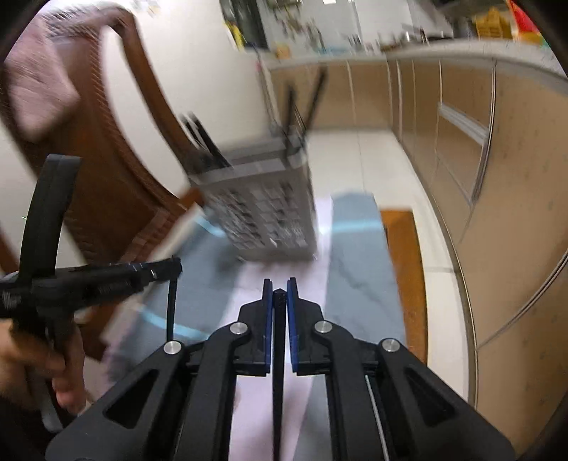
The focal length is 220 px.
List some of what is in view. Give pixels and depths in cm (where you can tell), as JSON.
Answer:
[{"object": "caddy", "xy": [263, 206], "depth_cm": 28.1}, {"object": "white cloth", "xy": [267, 390], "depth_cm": 19.4}, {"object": "similar black stick", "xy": [279, 355]}]

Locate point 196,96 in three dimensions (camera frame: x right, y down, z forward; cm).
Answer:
(-43.8, -69.0, 91.3)

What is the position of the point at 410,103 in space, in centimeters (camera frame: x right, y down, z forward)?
(83.1, -81.9, 104.7)

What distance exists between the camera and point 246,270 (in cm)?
34.4

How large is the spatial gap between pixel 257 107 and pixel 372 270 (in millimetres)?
1693

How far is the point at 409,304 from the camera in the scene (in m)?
0.231

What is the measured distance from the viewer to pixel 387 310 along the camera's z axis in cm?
22.6

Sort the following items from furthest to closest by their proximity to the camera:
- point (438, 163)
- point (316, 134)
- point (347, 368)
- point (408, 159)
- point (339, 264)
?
1. point (316, 134)
2. point (408, 159)
3. point (438, 163)
4. point (339, 264)
5. point (347, 368)

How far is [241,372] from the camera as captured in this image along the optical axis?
0.064 m

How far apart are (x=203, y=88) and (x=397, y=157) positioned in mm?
1369

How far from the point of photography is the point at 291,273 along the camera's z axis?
31.8cm

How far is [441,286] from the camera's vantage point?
0.631 meters

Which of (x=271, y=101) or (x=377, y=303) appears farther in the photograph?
(x=271, y=101)

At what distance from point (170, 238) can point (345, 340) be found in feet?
1.160

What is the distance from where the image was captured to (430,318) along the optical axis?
22.30 inches

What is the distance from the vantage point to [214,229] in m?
0.434

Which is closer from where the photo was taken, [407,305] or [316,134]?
[407,305]

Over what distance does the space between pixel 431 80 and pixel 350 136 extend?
46.89 inches
